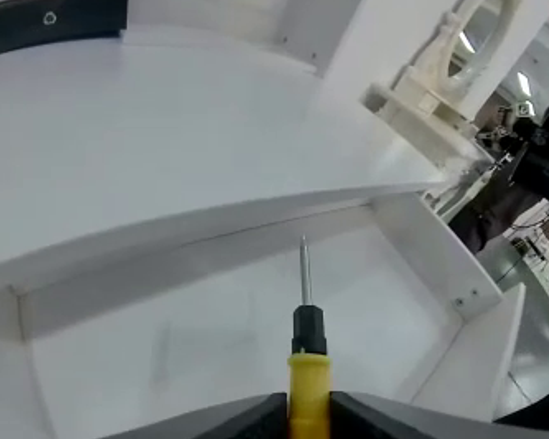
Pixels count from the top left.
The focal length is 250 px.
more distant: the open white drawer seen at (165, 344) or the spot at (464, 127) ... the spot at (464, 127)
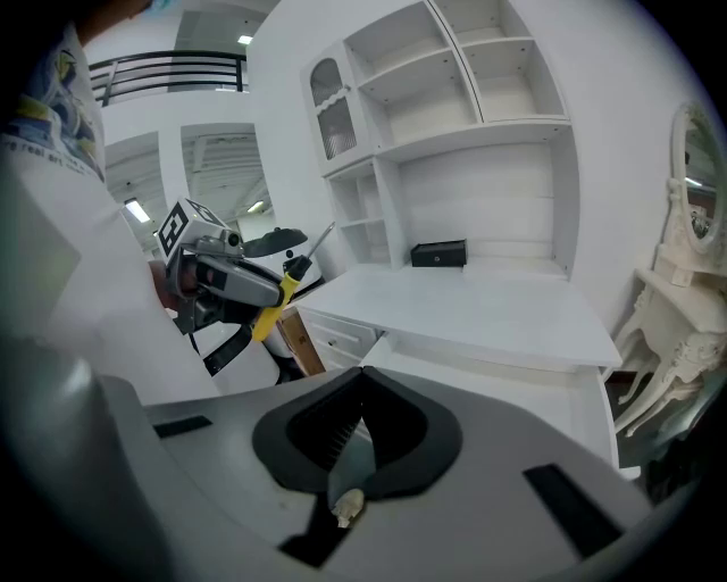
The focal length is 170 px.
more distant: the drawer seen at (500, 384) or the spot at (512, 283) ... the spot at (512, 283)
